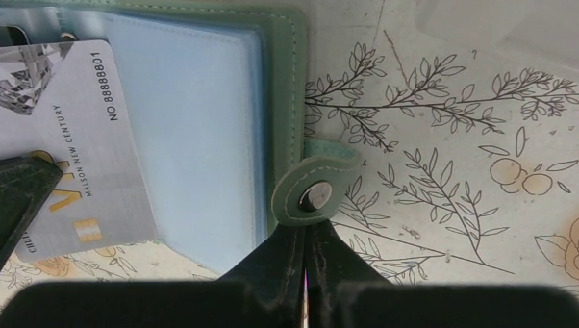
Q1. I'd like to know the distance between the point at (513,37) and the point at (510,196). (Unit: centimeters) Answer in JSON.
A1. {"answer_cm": 7.3}

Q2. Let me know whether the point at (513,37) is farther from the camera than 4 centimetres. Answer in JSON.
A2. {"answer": true}

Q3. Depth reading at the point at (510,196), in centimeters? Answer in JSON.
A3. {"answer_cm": 12.7}

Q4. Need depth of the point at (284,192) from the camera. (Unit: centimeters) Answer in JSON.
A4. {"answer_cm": 11.9}

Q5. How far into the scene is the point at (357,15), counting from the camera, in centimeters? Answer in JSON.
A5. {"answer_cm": 11.1}

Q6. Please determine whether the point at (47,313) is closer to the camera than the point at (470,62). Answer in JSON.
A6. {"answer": true}

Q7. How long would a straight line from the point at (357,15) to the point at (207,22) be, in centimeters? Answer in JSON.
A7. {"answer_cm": 4.1}

